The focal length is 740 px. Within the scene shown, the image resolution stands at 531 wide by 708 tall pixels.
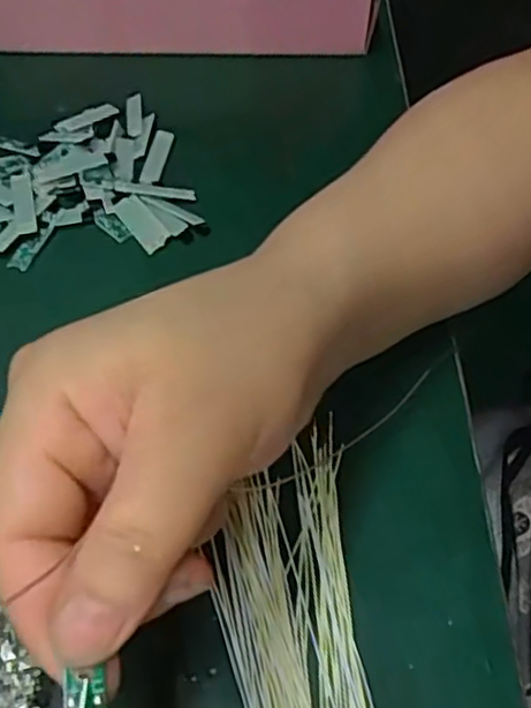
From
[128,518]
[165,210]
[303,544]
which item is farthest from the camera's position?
[165,210]

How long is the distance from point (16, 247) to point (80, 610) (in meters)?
0.208

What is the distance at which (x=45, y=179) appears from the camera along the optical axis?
344mm

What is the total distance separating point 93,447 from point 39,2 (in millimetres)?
321

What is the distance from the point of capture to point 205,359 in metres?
0.171

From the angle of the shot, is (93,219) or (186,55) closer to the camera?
(93,219)

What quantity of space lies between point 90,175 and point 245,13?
138mm

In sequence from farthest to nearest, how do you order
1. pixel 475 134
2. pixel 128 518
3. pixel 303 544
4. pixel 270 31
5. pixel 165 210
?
pixel 270 31 > pixel 165 210 > pixel 475 134 > pixel 303 544 > pixel 128 518

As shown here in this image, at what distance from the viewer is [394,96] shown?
420mm

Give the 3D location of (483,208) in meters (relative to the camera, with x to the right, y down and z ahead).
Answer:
(0.080, -0.053, 0.265)

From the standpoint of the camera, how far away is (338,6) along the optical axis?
41.4 centimetres

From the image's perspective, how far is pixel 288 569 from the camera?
9.24 inches

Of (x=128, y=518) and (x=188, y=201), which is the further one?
(x=188, y=201)

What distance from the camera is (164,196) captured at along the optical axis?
0.345 metres

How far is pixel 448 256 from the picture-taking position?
25.6cm

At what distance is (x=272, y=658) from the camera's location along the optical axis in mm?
214

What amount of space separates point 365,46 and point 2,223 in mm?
239

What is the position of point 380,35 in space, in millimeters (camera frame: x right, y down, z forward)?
(67, -185, 428)

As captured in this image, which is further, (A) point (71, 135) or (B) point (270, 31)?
(B) point (270, 31)

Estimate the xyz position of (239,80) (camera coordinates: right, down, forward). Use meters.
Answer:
(-0.014, -0.156, 0.428)

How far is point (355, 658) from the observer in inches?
8.55

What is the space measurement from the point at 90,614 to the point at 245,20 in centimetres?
35.1

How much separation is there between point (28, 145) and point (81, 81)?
68 millimetres
